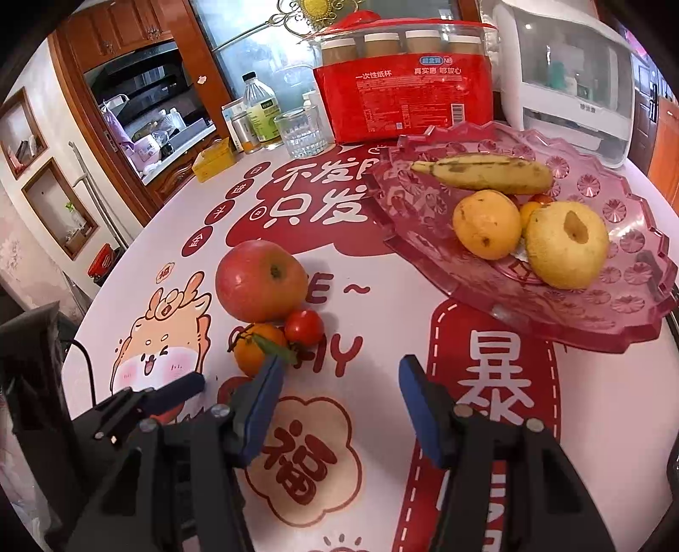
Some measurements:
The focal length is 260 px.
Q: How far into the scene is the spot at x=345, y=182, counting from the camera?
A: ~324 mm.
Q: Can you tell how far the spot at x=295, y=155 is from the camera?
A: ~428 mm.
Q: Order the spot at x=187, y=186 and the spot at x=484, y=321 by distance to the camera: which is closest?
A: The spot at x=484, y=321.
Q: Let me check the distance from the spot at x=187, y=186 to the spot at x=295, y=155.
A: ~352 mm.
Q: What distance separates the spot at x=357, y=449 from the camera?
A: ~136 mm.
